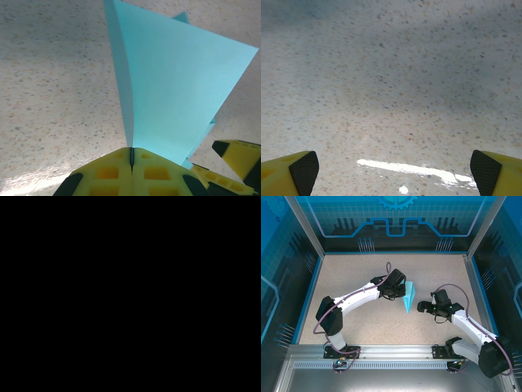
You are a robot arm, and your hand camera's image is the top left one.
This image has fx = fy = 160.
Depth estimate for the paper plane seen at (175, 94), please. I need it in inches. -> 4 in.
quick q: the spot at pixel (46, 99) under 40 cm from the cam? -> Yep.
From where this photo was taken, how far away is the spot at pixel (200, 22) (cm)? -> 30 cm.
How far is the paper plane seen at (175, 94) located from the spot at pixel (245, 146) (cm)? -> 20 cm.
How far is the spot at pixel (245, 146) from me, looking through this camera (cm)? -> 23 cm.
